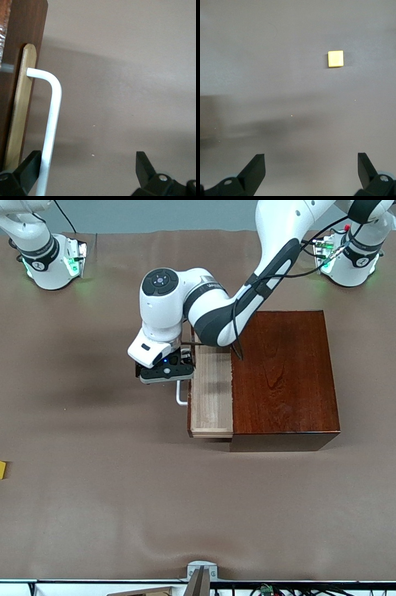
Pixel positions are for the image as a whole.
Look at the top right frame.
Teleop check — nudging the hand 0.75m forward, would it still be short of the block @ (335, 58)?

no

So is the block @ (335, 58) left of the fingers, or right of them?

right

